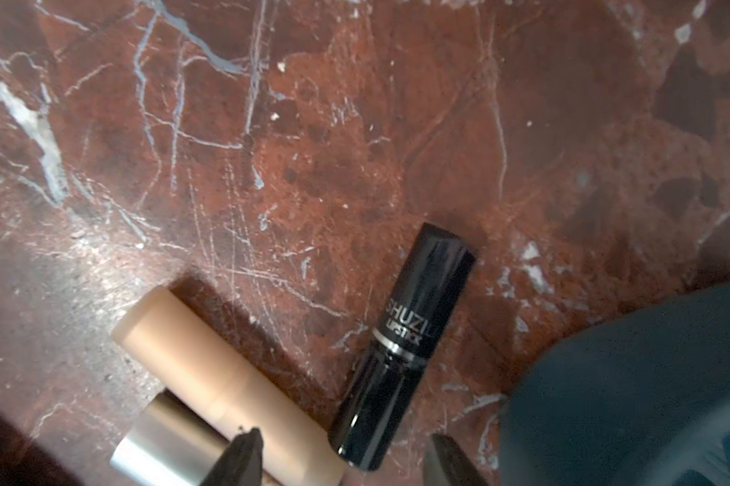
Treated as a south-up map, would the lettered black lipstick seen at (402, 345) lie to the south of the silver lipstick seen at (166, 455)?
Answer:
Yes.
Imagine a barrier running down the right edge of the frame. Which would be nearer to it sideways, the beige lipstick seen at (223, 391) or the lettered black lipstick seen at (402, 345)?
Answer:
The lettered black lipstick.
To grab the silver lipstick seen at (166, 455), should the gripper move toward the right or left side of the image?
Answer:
Left.
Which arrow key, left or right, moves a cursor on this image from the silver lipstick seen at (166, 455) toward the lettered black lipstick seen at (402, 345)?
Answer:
Right.
